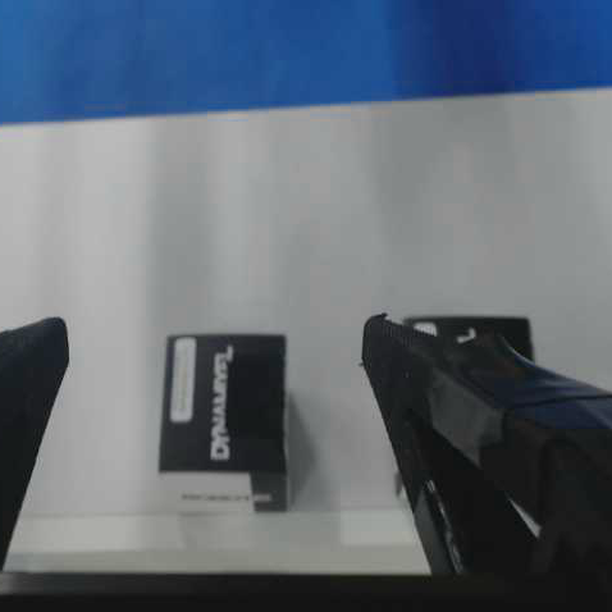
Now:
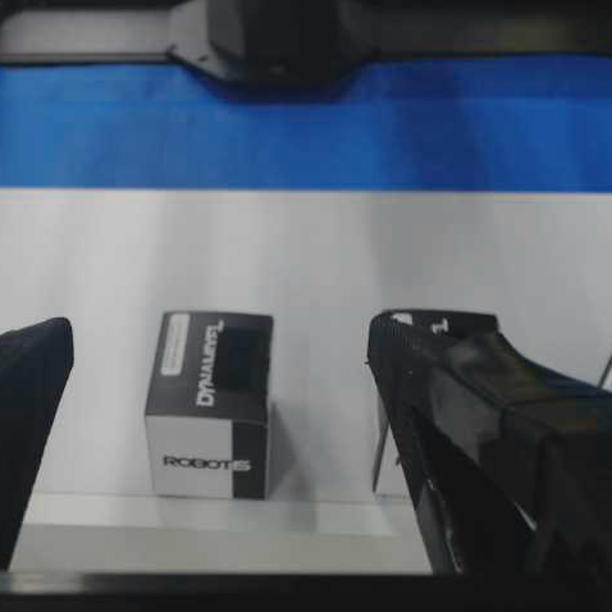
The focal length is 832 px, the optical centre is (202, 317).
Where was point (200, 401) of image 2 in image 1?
[215, 453]
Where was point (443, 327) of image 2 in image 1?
[470, 338]
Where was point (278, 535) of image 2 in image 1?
[302, 549]
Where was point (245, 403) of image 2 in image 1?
[262, 448]
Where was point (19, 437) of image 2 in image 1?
on the gripper
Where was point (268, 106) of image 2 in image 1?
out of view
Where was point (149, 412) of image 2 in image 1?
[163, 466]
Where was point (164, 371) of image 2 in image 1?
[174, 416]
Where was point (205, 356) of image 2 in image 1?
[216, 394]
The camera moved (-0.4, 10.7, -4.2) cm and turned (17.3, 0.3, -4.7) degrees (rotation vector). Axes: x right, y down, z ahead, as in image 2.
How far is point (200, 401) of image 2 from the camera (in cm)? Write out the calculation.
Same point in image 1: (215, 453)
Lens distortion: small
Without the rotation = (215, 453) rotated by (-17.3, -0.3, 4.7) degrees = (188, 734)
Parallax in y = 734 - 401 = 333 px
Pixels from centre = 734 - 317 = 417 px
Depth = (focal length * move down - pixels from centre * move ahead) / parallax = (832 * 10.7 - 417 * (-4.2)) / 333 = (8902.4 - (-1751.4)) / 333 = 10653.8 / 333 = 32.0 cm
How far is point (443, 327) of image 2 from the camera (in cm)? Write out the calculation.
Same point in image 1: (470, 338)
Lens distortion: small
Without the rotation = (470, 338) rotated by (-17.3, -0.3, 4.7) degrees = (468, 623)
Parallax in y = 623 - 327 = 296 px
Pixels from centre = 623 - 317 = 306 px
Depth = (focal length * move down - pixels from centre * move ahead) / parallax = (832 * 10.7 - 306 * (-4.2)) / 296 = (8902.4 - (-1285.2)) / 296 = 10187.6 / 296 = 34.4 cm
